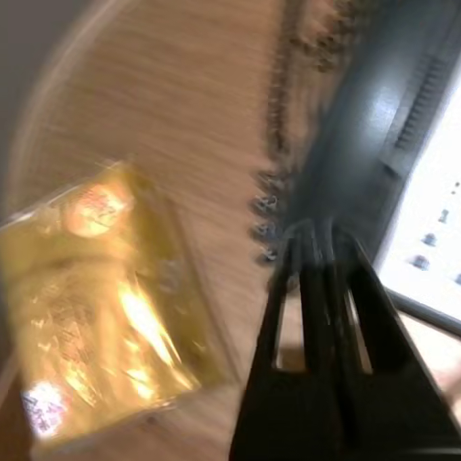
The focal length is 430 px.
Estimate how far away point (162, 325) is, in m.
0.249
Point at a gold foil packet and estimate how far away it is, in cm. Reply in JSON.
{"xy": [137, 286], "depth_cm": 25.2}
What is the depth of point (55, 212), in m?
0.265
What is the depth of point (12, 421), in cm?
35.9
